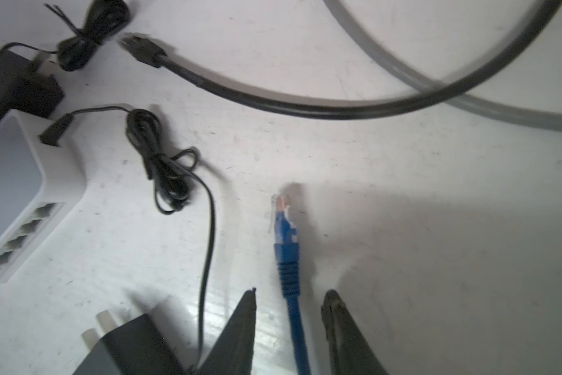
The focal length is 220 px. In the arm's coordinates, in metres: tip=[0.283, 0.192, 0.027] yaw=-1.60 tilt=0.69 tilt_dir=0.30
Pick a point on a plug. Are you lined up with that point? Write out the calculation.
Plug: at (285, 219)
Spot straight below the gripper: (291, 296)
Error right in the picture ~ -0.003 m
Error up in the picture ~ 0.032 m
Picture right, in the arm's axes = (cos(yaw), sin(yaw)) = (cos(-1.60), sin(-1.60)) = (-0.029, -1.000)
Picture up, in the arm's axes = (-sin(yaw), cos(yaw)) = (1.000, -0.029)
Move = error right * picture right + error up * picture up = -0.003 * (-0.029, -1.000) + 0.032 * (1.000, -0.029) = (0.032, 0.002) m
Goal = tip + move = (0.283, 0.192) + (0.032, 0.002) = (0.315, 0.194) m
Distance to move = sqrt(0.032**2 + 0.002**2) = 0.032 m
Lined up (within 0.02 m)? 0.032 >= 0.02, so no
